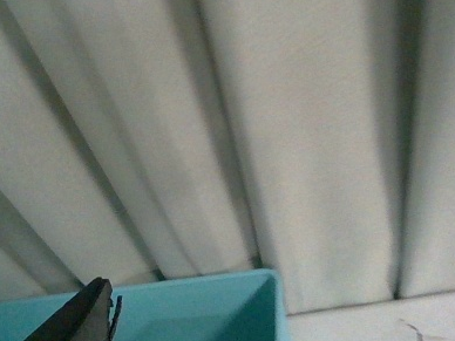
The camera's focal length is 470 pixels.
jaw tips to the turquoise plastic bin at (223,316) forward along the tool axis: 20.0 centimeters.
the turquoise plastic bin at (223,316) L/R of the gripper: Left.
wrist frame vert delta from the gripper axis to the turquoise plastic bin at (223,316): 22.5 centimeters down.
